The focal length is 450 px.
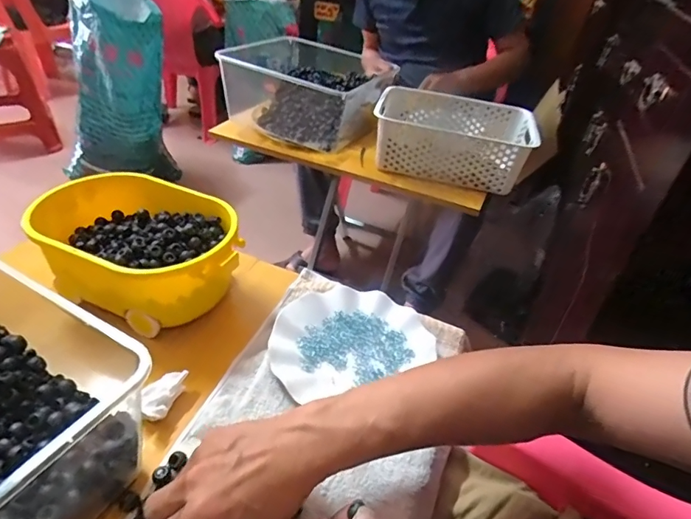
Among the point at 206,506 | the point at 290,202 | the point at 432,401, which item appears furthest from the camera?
the point at 290,202

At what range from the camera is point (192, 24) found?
1768 millimetres

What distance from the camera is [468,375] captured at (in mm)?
374

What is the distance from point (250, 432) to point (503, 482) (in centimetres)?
28.2

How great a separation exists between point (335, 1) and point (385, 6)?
42.9 cm

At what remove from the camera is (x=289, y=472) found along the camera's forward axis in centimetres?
32.8

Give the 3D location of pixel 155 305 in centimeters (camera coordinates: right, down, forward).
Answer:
(-20.1, 4.8, 48.1)

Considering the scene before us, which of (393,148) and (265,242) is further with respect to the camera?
(265,242)

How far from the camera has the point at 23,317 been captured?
3.453ft

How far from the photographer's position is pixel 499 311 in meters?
1.27

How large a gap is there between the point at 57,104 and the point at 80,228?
6.498 feet

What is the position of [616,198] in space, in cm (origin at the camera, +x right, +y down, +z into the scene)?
(44.1, -9.8, 73.8)

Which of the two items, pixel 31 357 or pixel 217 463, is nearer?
pixel 217 463

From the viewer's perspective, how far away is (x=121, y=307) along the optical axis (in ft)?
1.65

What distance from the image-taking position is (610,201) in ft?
2.46

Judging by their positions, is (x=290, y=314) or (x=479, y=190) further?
(x=479, y=190)

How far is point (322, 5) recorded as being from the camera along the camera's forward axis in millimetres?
1754

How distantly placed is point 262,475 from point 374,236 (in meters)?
1.27

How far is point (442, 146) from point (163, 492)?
71.3 centimetres

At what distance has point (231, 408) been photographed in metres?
0.45

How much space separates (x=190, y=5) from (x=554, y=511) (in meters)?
1.89

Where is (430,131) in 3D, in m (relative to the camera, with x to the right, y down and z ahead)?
(0.155, -0.234, 0.831)

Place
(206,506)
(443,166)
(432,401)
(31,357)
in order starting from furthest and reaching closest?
(443,166), (31,357), (432,401), (206,506)
